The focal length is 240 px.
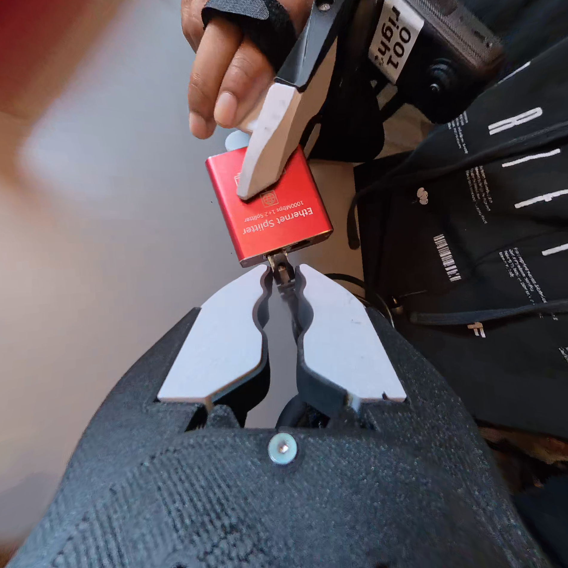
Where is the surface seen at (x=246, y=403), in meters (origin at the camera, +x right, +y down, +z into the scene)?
(-0.011, 0.036, 0.072)

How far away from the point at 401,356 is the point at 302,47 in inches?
5.60

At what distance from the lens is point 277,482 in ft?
0.148

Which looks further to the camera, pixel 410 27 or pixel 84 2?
pixel 84 2

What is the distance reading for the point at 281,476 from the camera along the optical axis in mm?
46

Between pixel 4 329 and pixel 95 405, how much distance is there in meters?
0.076

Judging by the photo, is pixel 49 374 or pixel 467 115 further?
pixel 467 115

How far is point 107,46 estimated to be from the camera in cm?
20.9

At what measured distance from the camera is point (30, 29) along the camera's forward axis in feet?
0.616

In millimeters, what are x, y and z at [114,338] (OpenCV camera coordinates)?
(-128, 41, 183)

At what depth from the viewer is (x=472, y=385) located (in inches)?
8.79

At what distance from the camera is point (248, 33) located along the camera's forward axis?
117 mm

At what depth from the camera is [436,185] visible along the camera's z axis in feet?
0.814

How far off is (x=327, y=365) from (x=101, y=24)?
13.13 inches

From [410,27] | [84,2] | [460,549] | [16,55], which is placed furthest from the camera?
[84,2]

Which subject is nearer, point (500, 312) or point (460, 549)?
point (460, 549)

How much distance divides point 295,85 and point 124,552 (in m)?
0.159

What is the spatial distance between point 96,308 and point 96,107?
165mm

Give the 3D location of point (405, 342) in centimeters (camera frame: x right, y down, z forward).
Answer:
(4.0, 1.9, 8.0)

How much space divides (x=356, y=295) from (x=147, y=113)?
274 mm

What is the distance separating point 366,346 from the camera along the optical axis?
0.078 metres

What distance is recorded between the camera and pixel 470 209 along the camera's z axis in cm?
22.7

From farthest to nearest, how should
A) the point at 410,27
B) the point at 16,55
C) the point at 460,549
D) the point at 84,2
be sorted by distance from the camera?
1. the point at 84,2
2. the point at 16,55
3. the point at 410,27
4. the point at 460,549
